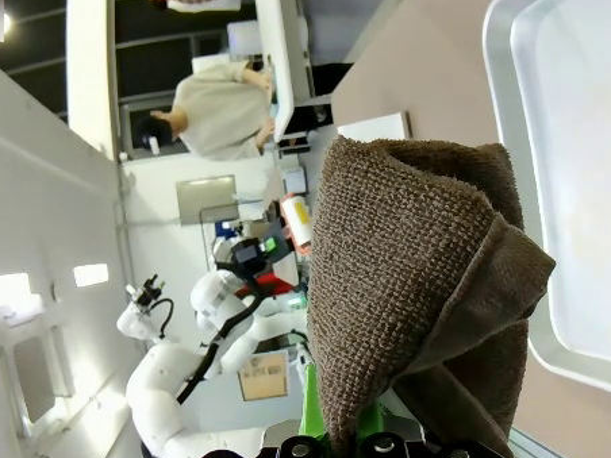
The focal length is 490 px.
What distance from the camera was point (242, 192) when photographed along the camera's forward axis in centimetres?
600.6

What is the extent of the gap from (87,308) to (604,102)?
4406 mm

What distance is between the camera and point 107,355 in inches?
171.34

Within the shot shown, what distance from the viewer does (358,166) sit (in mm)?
119

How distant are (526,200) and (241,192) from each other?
223.13 inches

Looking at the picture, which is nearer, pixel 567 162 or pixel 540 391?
pixel 567 162

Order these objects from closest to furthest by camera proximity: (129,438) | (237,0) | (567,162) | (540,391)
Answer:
(567,162), (540,391), (129,438), (237,0)

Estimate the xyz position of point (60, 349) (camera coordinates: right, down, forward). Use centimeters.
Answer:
(-179.2, 85.8, 322.1)

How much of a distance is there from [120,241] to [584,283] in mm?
5861

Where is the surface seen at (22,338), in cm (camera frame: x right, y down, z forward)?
(-177.4, 66.6, 268.5)

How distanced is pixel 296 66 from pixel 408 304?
6.310 ft

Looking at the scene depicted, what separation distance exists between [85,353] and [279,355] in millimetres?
1765

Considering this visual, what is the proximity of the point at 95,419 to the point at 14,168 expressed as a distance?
2071 mm

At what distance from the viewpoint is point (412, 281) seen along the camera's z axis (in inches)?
4.37

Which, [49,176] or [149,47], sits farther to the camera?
[149,47]

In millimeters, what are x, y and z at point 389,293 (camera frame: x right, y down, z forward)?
(20, 15, 113)

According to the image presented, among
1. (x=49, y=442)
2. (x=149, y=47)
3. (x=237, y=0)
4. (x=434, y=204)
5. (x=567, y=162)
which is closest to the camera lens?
(x=434, y=204)

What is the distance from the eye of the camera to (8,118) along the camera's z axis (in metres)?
2.973

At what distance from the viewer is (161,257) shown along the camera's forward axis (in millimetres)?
5890

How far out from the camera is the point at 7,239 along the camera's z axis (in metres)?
2.754

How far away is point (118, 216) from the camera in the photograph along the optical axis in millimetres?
5781

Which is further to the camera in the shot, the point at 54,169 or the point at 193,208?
the point at 193,208

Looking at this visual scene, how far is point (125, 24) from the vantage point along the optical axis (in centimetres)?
577.8
